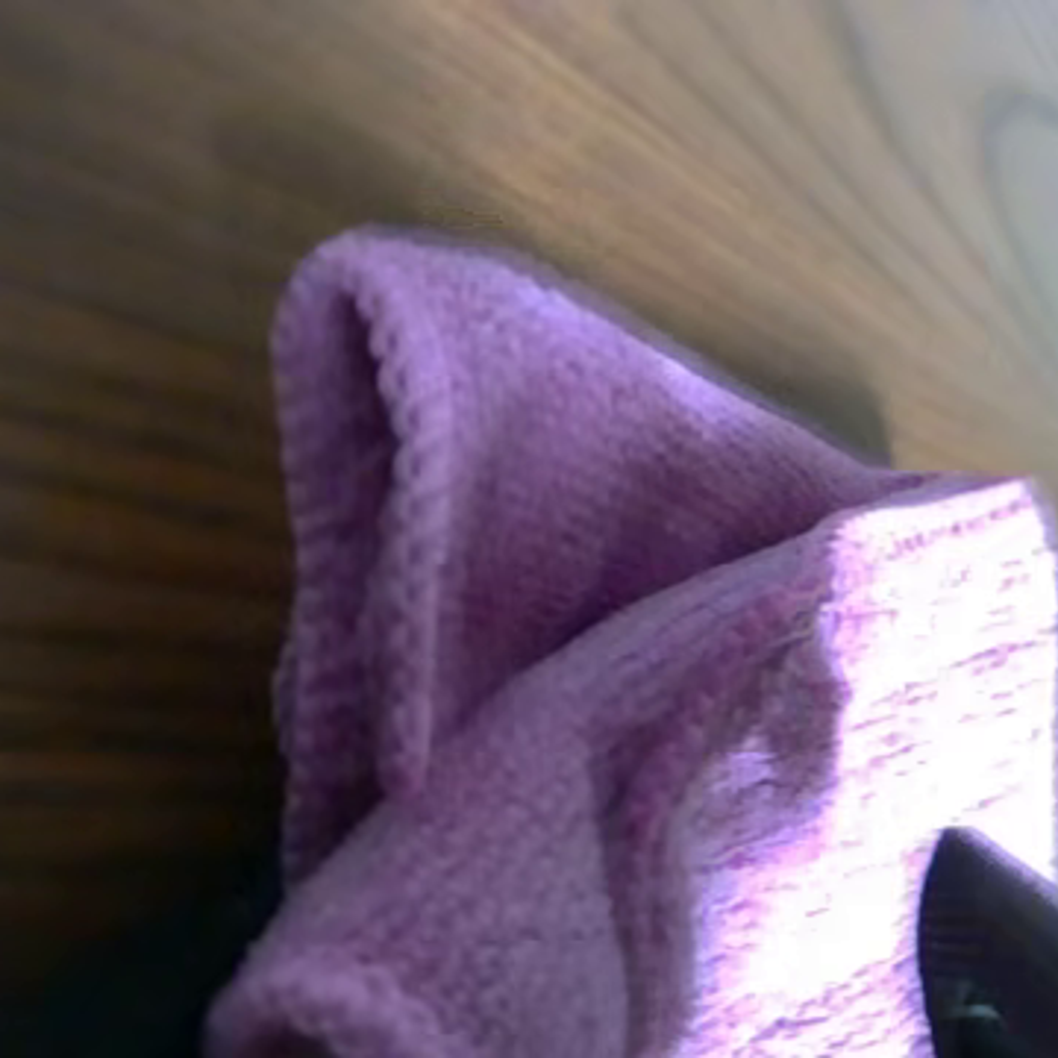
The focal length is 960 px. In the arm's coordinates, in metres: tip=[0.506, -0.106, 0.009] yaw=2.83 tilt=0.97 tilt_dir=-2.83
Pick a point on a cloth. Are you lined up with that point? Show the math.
Cloth: pixel (671, 671)
Where the gripper would land if it went straight down: (442, 823)
Error right in the picture ≈ 0.003 m
Error up in the picture ≈ 0.020 m
Picture right, in the arm's axes = (cos(yaw), sin(yaw)) = (cos(2.83), sin(2.83)) = (-0.952, 0.307)
Picture up, in the arm's axes = (-sin(yaw), cos(yaw)) = (-0.307, -0.952)
Move = error right · picture right + error up · picture up = 0.003 · (-0.952, 0.307) + 0.020 · (-0.307, -0.952) = (-0.009, -0.018) m
Goal = tip + move = (0.506, -0.106) + (-0.009, -0.018) = (0.497, -0.124) m
Length of the move = √((-0.009)² + (-0.018)²) = 0.02012 m
Lined up (within 0.02 m)? 0.02012 ≥ 0.02, so no
